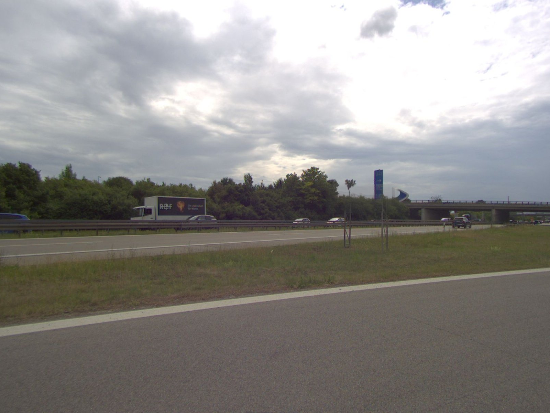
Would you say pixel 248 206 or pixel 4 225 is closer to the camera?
pixel 4 225

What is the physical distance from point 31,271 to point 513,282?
34.0 feet

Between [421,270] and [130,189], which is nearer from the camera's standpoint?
[421,270]

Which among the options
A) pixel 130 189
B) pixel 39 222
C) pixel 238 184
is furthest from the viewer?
pixel 238 184

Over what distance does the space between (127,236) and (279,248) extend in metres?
8.68

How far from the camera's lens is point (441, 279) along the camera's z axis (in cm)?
746

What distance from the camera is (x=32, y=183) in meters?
35.2

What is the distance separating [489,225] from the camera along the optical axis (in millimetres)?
47783

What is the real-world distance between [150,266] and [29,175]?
34762 mm

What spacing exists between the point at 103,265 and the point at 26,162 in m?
37.0

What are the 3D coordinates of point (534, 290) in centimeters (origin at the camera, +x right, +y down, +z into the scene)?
(493, 155, 667)

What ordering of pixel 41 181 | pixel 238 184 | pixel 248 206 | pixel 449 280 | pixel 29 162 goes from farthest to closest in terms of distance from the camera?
1. pixel 238 184
2. pixel 248 206
3. pixel 41 181
4. pixel 29 162
5. pixel 449 280

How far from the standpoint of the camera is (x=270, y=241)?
1550 cm

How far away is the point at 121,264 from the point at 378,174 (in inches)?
442

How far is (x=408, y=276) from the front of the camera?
7.72m

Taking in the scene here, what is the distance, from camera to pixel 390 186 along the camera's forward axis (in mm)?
14653

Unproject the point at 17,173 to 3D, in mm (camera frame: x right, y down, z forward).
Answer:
(-26910, -3338, 34180)

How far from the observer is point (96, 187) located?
40.9m

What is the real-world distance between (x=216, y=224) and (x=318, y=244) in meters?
13.9

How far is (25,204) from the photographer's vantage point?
34973 mm

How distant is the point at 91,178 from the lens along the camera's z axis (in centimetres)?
4487

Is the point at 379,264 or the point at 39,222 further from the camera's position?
the point at 39,222

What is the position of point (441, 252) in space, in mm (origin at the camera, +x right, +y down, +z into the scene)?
(6177, 1635, 12858)
